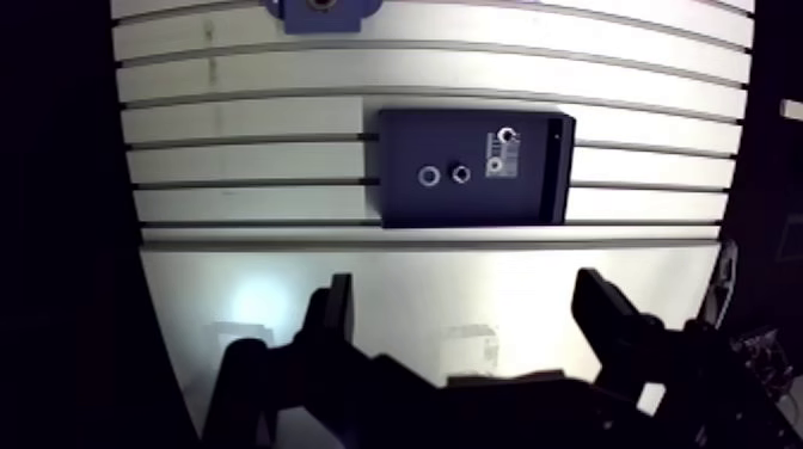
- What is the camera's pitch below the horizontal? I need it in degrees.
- about 68 degrees
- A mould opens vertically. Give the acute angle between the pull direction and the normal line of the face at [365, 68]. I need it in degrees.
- about 0 degrees
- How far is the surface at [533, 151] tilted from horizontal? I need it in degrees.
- about 1 degree
